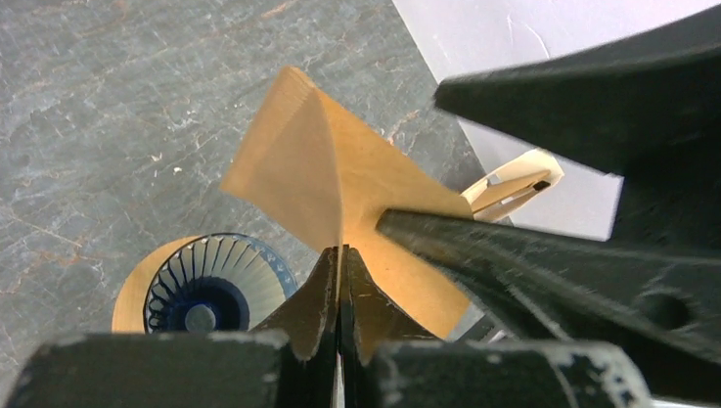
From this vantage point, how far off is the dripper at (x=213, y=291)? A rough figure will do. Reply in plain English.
The dripper at (x=213, y=291) sits 12 inches from the camera.

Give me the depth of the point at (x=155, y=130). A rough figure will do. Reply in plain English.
The estimated depth of the point at (x=155, y=130) from the camera is 18 inches.

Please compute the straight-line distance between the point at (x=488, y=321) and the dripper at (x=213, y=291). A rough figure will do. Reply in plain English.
The estimated distance from the dripper at (x=213, y=291) to the point at (x=488, y=321) is 19 inches.

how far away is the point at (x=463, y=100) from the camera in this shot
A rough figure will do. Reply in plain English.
The point at (x=463, y=100) is at a depth of 6 inches.

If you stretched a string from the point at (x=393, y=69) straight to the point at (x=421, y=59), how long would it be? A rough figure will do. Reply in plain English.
The actual distance between the point at (x=393, y=69) and the point at (x=421, y=59) is close to 3 inches.

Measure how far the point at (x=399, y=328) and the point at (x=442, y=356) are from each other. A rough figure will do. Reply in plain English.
The 3D distance between the point at (x=399, y=328) and the point at (x=442, y=356) comes to 2 inches.

